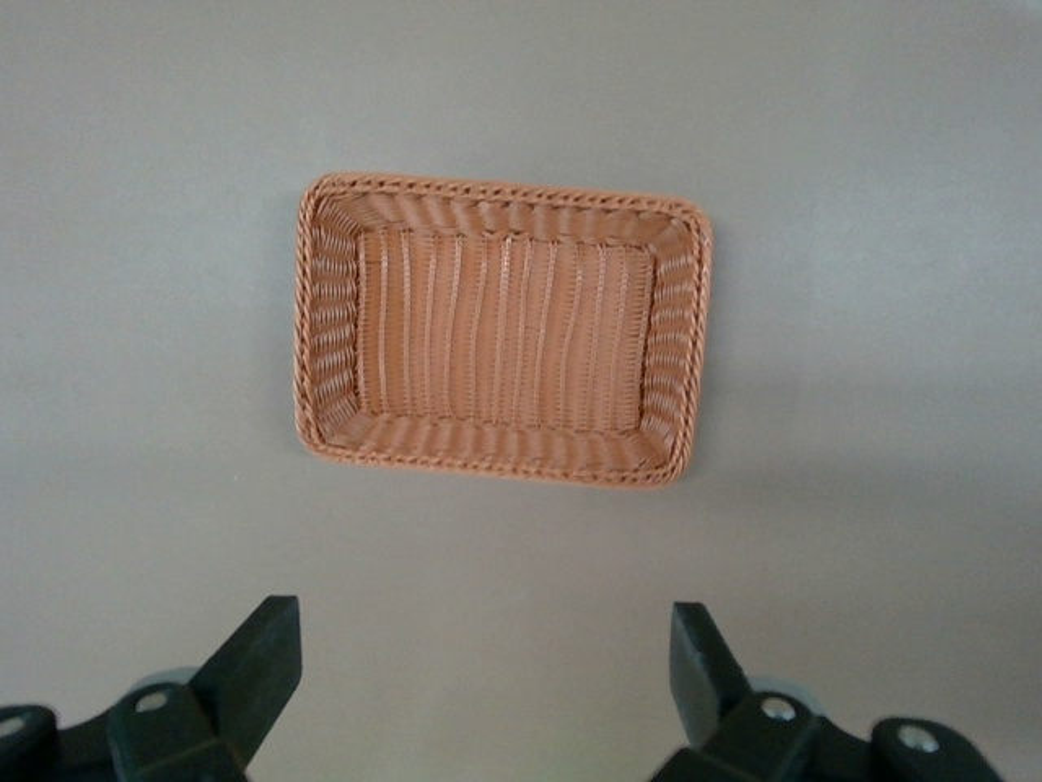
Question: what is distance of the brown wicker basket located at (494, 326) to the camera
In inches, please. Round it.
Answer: 23

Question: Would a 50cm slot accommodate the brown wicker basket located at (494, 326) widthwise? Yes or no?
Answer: Yes.

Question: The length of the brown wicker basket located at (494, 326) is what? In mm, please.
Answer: 344

